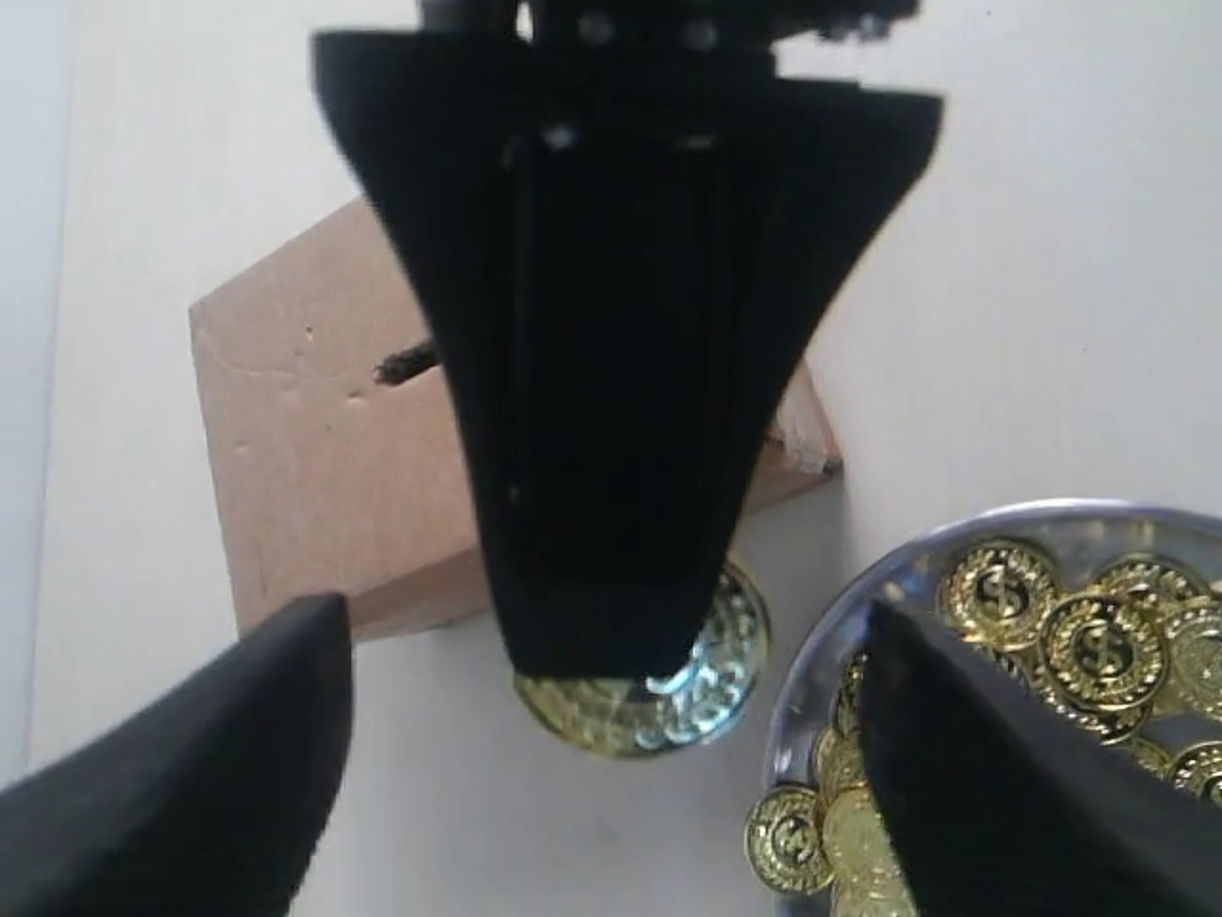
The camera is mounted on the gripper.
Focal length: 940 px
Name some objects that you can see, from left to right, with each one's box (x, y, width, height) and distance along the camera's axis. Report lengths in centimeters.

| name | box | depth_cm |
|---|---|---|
| brown cardboard box | [191, 201, 647, 437] | 31.0 |
| round metal plate | [764, 501, 458, 416] | 28.7 |

